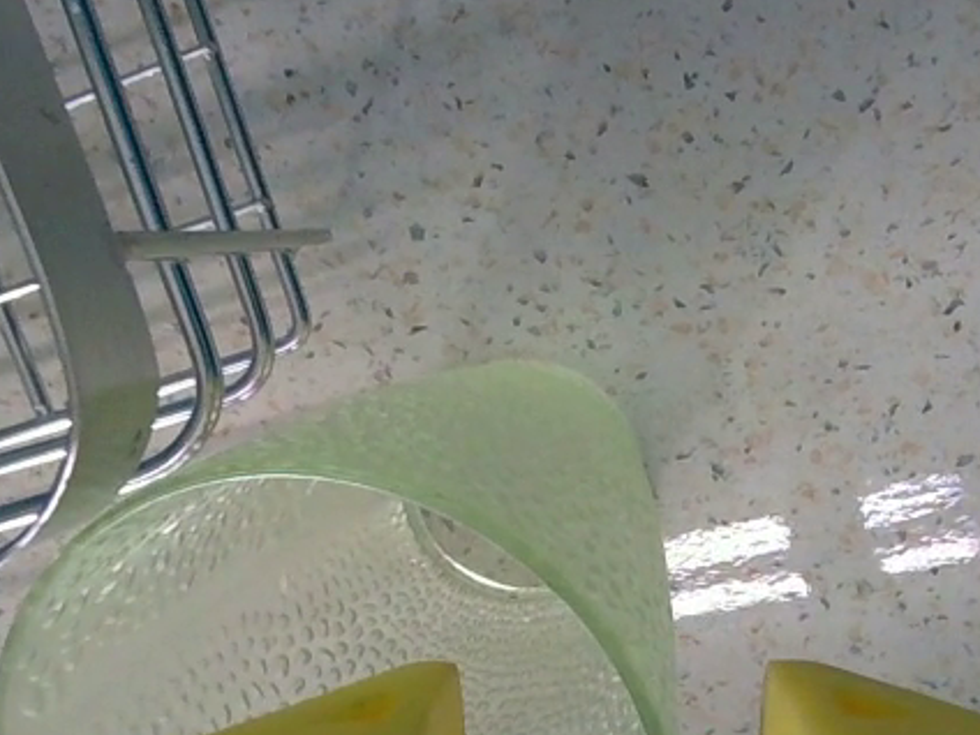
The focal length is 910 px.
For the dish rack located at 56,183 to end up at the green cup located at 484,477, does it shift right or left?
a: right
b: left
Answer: a
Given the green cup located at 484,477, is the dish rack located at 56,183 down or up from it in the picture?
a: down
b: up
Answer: b
